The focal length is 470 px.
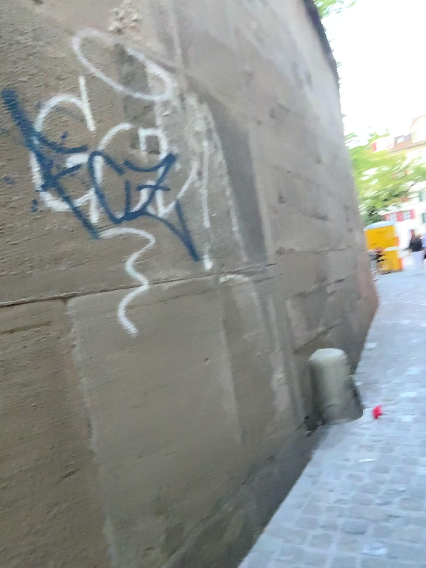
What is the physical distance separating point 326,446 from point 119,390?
1722mm

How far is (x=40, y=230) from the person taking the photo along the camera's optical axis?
4.26 ft

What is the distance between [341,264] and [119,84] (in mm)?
2824

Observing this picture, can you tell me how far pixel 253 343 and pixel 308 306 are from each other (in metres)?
1.31

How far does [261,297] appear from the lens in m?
2.52

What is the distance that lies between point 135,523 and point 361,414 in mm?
2149

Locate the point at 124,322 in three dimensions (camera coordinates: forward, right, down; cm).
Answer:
(155, -29, 14)

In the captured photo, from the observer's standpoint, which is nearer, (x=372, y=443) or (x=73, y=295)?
(x=73, y=295)

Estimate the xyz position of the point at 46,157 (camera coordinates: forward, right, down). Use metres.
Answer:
(1.36, -0.47, -0.34)

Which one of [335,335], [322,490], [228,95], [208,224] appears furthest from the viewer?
[335,335]

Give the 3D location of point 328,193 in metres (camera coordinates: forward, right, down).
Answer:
(4.15, 1.02, -0.74)

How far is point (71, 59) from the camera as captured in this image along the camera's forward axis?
1.50 metres

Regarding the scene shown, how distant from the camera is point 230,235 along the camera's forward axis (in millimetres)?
2279

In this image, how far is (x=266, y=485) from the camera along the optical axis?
7.38 feet

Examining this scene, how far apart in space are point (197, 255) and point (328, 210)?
2.33 metres

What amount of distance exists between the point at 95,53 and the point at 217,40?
94 centimetres

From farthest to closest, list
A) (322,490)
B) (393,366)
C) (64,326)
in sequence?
(393,366) > (322,490) > (64,326)

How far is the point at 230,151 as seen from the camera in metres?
2.42

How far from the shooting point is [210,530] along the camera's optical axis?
1.86 meters

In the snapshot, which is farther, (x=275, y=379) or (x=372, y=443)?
(x=372, y=443)

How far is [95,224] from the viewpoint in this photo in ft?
4.89

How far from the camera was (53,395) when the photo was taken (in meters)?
1.26

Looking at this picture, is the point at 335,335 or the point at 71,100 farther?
the point at 335,335
